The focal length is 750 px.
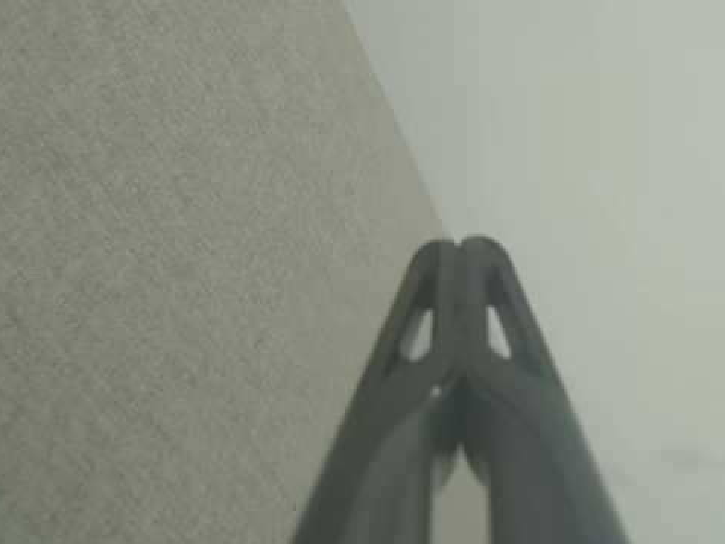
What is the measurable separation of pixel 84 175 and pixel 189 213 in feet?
0.130

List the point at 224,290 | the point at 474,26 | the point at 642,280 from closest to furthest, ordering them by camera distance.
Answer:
1. the point at 224,290
2. the point at 474,26
3. the point at 642,280

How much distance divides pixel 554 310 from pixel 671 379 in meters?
0.167

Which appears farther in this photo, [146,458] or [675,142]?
[675,142]

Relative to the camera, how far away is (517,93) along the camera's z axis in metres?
0.619

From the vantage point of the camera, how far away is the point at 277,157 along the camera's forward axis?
0.293 meters

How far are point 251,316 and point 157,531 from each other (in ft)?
0.243

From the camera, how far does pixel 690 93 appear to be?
22.97 inches

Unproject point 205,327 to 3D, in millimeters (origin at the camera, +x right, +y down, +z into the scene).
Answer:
(-47, 16, 241)

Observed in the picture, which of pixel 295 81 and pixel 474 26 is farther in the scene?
pixel 474 26

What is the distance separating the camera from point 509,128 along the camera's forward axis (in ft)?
2.105

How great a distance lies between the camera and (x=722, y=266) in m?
0.686

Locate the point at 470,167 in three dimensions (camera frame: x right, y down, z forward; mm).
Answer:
(100, -96, 676)

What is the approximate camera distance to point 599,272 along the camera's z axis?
72.1cm

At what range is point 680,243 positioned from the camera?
26.77 inches

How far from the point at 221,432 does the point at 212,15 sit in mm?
145

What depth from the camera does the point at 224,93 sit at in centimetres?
27.0

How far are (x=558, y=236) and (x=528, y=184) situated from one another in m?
0.067

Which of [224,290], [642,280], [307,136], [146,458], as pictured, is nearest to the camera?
[146,458]

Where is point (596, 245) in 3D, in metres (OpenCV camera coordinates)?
(0.228, -0.025, 0.703)

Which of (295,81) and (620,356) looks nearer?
(295,81)

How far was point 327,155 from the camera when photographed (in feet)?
1.090

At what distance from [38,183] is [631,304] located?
2.136ft
